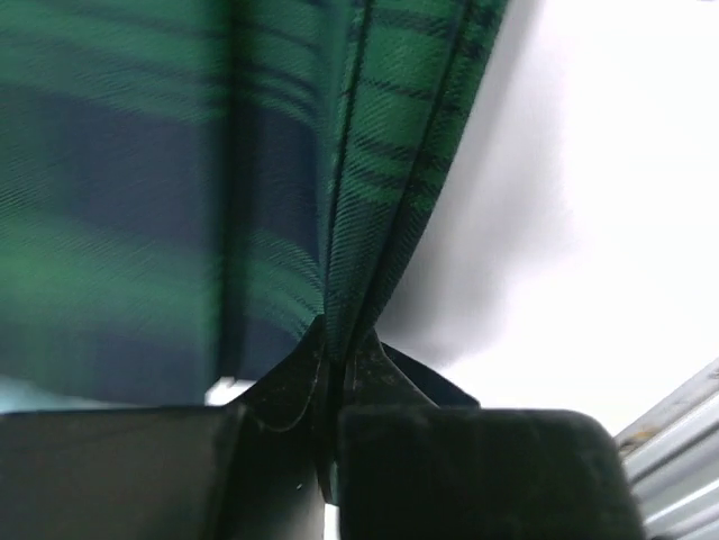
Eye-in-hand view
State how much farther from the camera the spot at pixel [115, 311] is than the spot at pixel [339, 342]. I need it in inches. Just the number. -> 1.8
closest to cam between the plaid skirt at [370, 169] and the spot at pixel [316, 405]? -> spot at pixel [316, 405]
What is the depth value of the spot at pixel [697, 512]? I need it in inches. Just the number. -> 7.9
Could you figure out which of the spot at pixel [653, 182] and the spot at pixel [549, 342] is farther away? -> spot at pixel [549, 342]
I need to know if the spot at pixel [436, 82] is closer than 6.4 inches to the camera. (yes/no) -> yes
